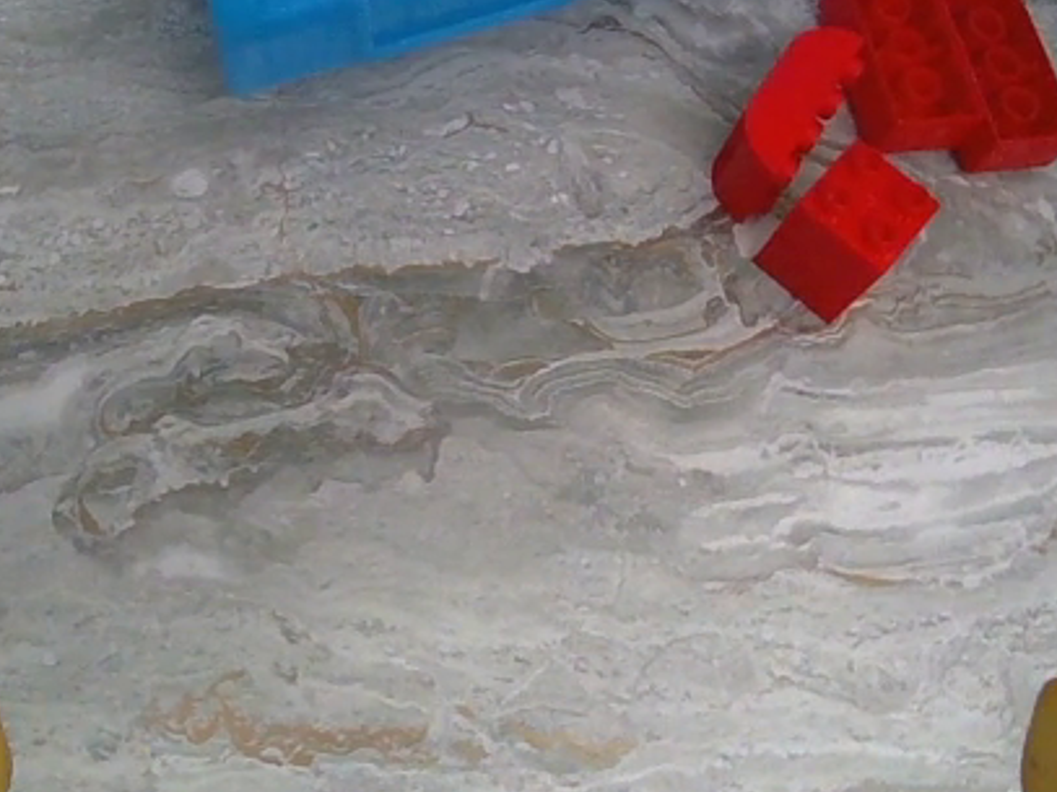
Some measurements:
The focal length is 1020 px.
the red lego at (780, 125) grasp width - 2 cm
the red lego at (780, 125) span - 7 cm
